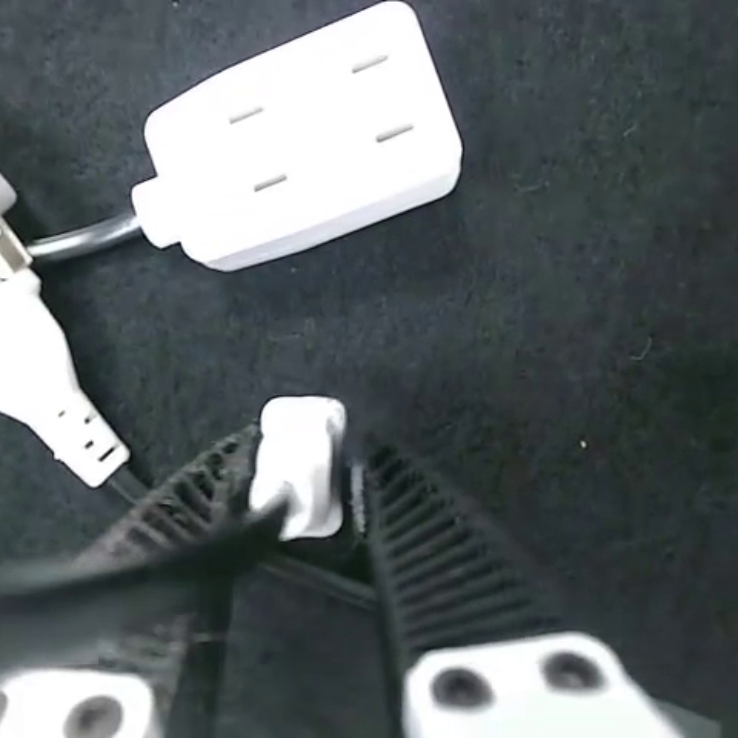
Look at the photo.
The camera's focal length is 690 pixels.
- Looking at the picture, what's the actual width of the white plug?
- About 0.016 m.
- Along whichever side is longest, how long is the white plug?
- About 0.025 m.
